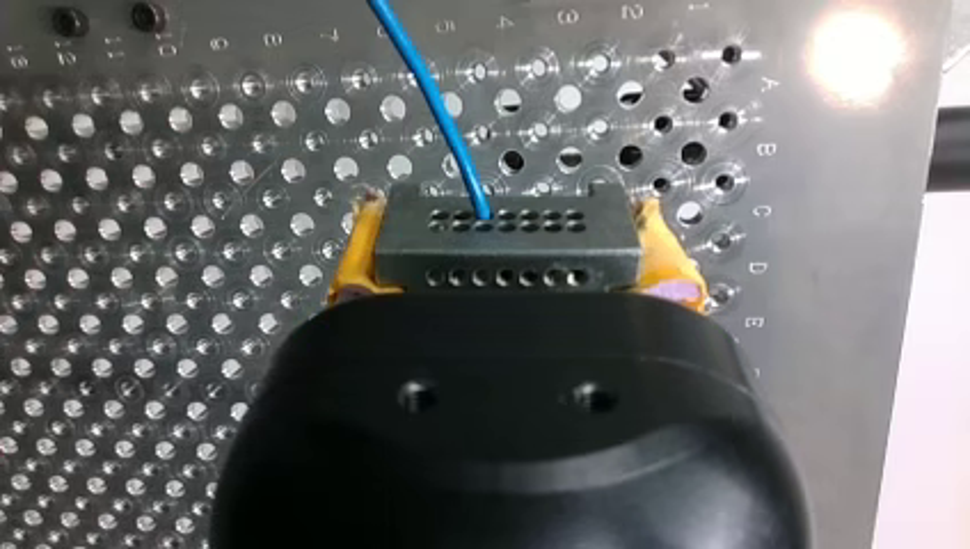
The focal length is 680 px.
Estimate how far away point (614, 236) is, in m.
0.123
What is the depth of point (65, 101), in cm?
25.5
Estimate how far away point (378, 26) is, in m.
0.228
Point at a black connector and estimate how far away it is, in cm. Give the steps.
Location: (511, 234)
Edges: (378, 236), (637, 236)
Span in pixels = 637 - 378 = 259 px
Physical span: about 4.7 cm
Distance = focal length * physical span / span in pixels = 680 * 4.7 / 259 = 12.3 cm
